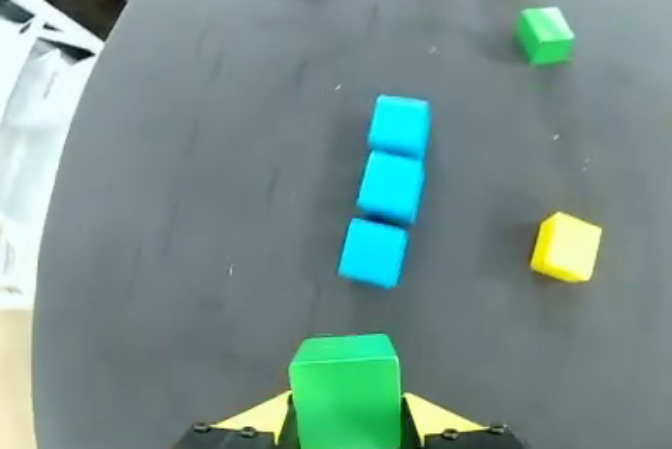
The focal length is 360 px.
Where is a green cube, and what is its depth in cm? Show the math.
Location: (344, 387)
Opposite edges: (291, 398), (401, 392)
Span in the image = sqrt((401 - 291)^2 + (398 - 392)^2) = 110 px
Actual span ≈ 3.2 cm
Depth = focal length * actual span / span in the image = 360 * 3.2 / 110 = 10.5 cm
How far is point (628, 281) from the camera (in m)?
0.18
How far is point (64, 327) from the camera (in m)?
0.28
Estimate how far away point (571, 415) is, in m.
0.18
